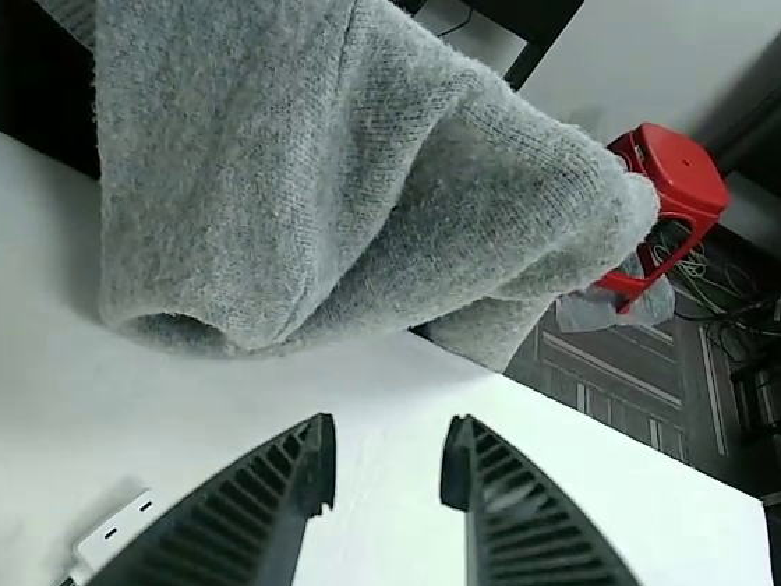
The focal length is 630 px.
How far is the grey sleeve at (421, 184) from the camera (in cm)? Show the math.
Actual size ~ 25.7 cm
Edge pixels: (101, 170), (656, 195)
Size in the image = sqrt((656 - 101)**2 + (195 - 170)**2) = 556 px
Distance from the camera = focal length * actual size / size in the image = 630 * 25.7 / 556 = 29.1 cm
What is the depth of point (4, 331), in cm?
39.4
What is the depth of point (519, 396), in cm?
52.1
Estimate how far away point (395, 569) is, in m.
0.41
